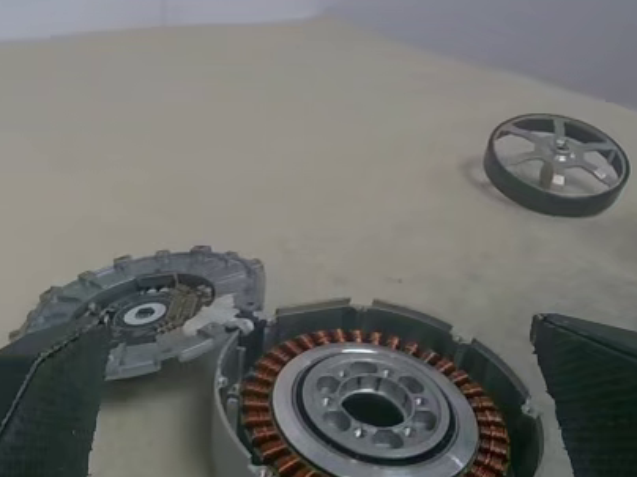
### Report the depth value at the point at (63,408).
~3 inches

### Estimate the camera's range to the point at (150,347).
~7 inches

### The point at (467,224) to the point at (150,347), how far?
~8 inches

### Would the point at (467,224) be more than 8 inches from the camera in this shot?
yes

